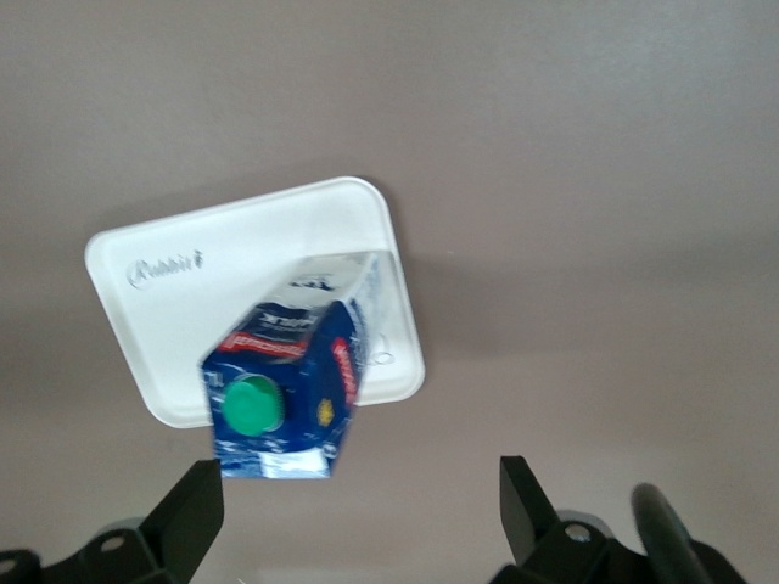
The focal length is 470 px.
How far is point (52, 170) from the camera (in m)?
0.445
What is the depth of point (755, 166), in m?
0.368
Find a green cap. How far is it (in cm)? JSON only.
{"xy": [255, 405], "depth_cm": 25.1}
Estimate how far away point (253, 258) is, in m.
0.444
